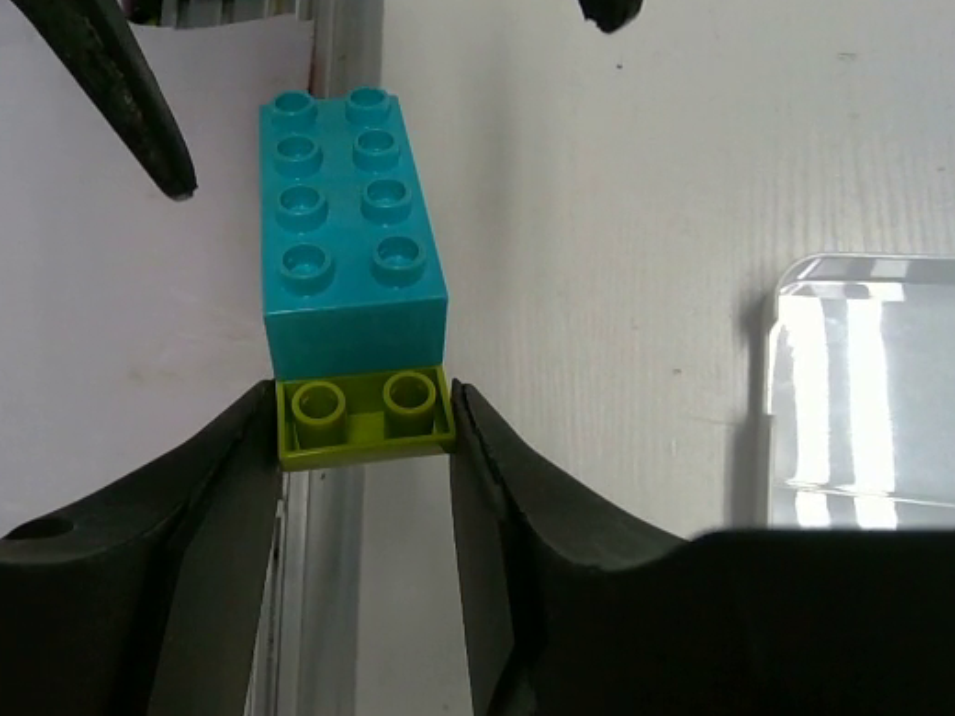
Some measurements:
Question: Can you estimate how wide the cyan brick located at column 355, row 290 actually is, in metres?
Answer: To grasp the cyan brick located at column 355, row 290, the gripper must open about 0.031m.

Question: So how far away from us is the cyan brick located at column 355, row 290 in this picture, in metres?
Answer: The cyan brick located at column 355, row 290 has a depth from the camera of 0.125m.

